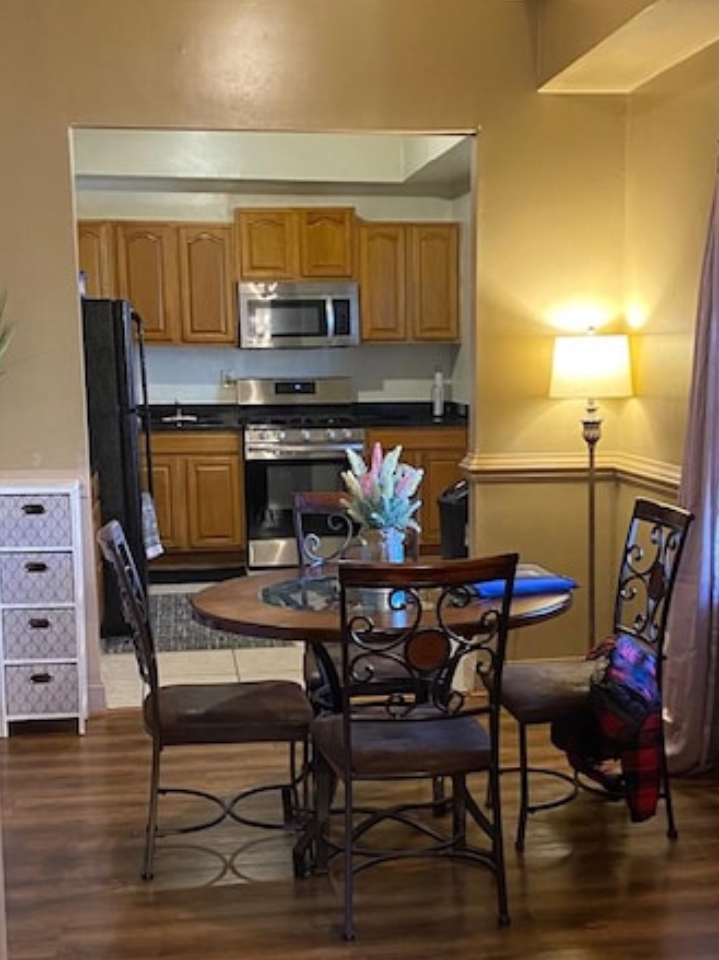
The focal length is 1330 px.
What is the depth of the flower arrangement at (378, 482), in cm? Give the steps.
Edge pixels: (379, 443), (379, 531)
Actual span ≈ 25.2 cm
Apparent span = 531 − 443 = 88 px
Depth = focal length × actual span / apparent span = 1330 × 25.2 / 88 = 380.9 cm
